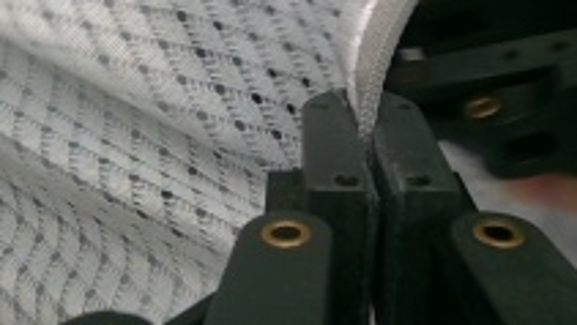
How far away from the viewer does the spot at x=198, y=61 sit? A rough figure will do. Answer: 13 centimeters
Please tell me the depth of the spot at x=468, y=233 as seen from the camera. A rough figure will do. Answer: 7 centimeters
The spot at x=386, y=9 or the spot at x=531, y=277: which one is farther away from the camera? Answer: the spot at x=386, y=9
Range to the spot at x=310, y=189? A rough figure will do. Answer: 8 centimeters
